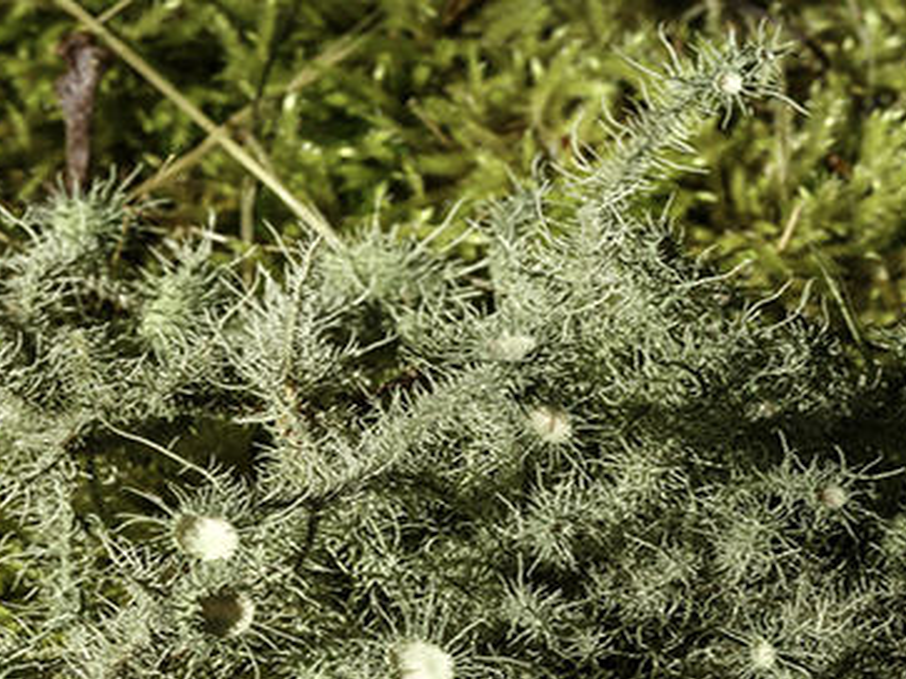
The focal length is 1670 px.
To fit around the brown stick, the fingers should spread 0.3cm.
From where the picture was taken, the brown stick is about 11.3cm away.
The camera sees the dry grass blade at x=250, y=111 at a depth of 11.6cm.
